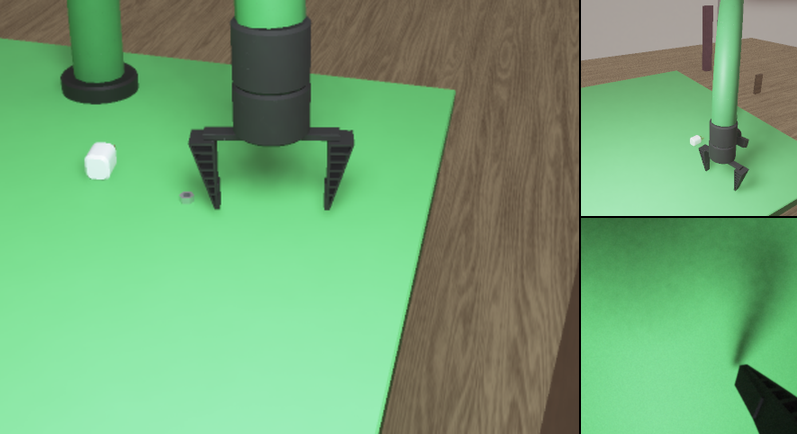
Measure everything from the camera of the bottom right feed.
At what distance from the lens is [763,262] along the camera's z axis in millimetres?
95

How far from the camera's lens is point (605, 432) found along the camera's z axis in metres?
0.117

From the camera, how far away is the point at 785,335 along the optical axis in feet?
0.377

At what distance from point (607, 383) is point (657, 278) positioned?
6.5 cm

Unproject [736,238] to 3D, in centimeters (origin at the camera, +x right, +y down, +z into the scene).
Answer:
(2.4, -4.1, 8.8)

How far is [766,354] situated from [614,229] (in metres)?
0.108

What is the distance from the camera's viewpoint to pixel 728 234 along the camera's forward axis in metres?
0.086

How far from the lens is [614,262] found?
8.0 centimetres

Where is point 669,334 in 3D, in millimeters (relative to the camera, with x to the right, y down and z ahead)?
(-10, 4, 99)

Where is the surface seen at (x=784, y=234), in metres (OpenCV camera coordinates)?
(0.053, -0.048, 0.091)

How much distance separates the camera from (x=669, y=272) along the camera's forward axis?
8.7 cm

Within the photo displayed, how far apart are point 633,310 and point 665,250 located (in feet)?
0.105

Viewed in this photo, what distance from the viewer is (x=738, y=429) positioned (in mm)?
141

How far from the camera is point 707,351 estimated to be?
0.107 m

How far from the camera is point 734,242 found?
8.8 centimetres
